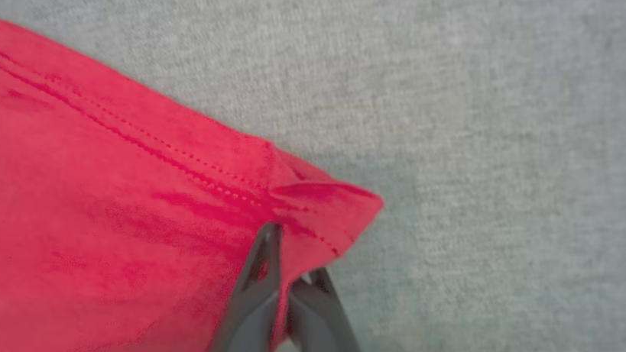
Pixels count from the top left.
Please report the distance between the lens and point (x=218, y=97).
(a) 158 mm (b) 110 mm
(b)
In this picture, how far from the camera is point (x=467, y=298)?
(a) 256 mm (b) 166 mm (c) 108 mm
(c)
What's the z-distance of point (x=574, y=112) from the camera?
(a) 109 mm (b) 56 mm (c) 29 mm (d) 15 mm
(a)
